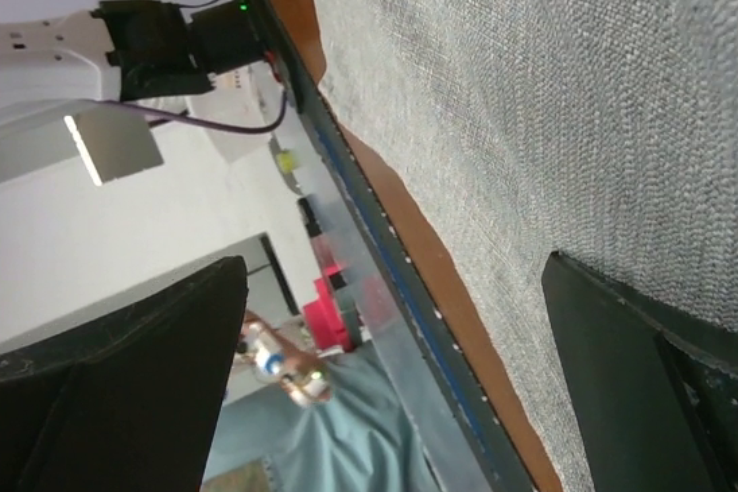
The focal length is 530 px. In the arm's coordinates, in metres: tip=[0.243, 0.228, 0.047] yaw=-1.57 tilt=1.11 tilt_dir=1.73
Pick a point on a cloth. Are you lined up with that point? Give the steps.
Cloth: pixel (575, 55)
Where the gripper would land if lowered vertically: (505, 215)
Offset right in the picture ≈ 0.005 m
Offset up in the picture ≈ 0.067 m
Picture right, in the arm's axes = (cos(yaw), sin(yaw)) = (cos(-1.57), sin(-1.57)) = (0.001, -1.000)
Picture up, in the arm's axes = (-sin(yaw), cos(yaw)) = (1.000, 0.001)
Move = offset right * picture right + offset up * picture up = 0.005 * (0.001, -1.000) + 0.067 * (1.000, 0.001) = (0.067, -0.005) m
Goal = tip + move = (0.243, 0.228) + (0.067, -0.005) = (0.310, 0.223) m
Length of the move = sqrt(0.067^2 + (-0.005)^2) = 0.067 m
Lined up (within 0.02 m)? 0.067 >= 0.02, so no
